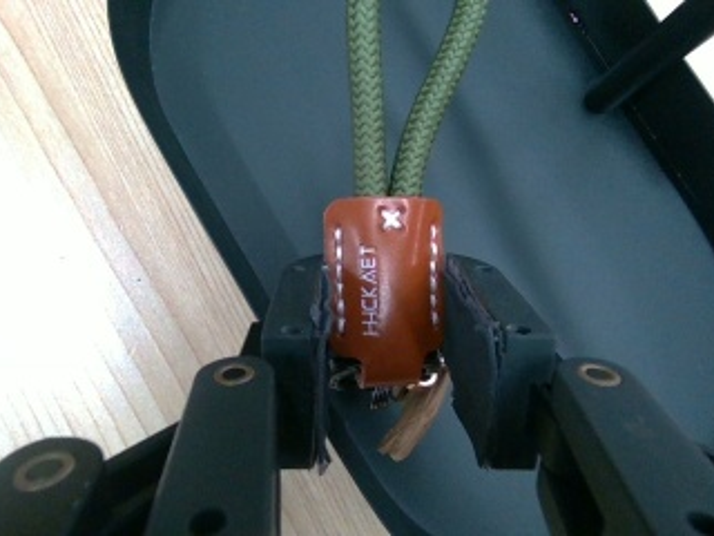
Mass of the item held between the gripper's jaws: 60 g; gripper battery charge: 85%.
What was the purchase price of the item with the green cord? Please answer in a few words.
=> The photo cannot show that.
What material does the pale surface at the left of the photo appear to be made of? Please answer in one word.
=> Wood.
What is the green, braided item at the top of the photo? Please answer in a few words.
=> A looped cord.
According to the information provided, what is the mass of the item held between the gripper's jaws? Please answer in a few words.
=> It is 60 g.
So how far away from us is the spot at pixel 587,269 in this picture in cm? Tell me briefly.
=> About 17.6 centimetres.
